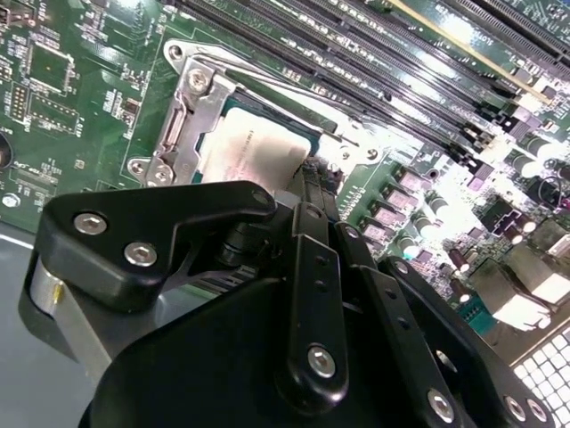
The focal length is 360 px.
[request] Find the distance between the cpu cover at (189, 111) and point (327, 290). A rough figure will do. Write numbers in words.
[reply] One hundred two millimetres.
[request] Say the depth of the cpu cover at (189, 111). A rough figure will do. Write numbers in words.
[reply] One hundred forty-eight millimetres.
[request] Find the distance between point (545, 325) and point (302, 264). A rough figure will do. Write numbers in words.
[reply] One hundred fifty-eight millimetres.
